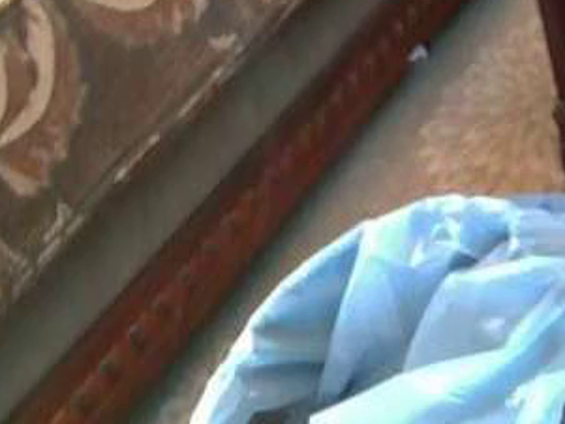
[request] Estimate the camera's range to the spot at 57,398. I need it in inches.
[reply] Around 29.2 in
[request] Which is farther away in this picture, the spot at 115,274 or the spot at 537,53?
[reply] The spot at 537,53
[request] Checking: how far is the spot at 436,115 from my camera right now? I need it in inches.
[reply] Around 40.1 in
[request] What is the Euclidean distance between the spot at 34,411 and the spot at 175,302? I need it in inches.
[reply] Around 6.8 in
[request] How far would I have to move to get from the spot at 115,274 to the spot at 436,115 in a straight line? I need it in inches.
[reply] Around 21.4 in
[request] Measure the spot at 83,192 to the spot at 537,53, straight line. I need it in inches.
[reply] Around 28.2 in
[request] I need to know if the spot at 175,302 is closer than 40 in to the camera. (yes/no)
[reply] Yes
